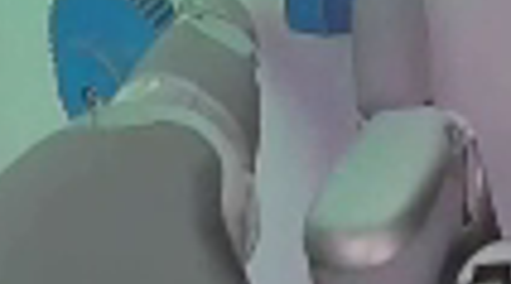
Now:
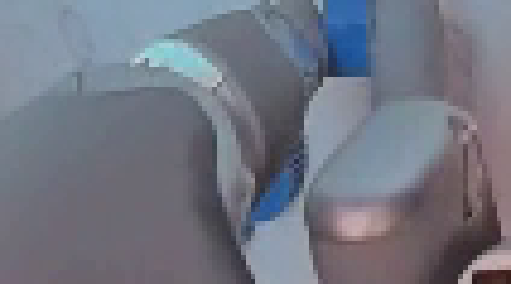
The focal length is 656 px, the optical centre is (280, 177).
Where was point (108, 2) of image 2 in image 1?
out of view
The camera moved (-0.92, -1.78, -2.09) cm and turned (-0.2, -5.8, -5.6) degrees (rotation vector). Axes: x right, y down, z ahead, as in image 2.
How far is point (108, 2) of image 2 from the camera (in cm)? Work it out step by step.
Same point in image 1: out of view, so can't triangulate
Depth by eye ≈ 26.1 cm
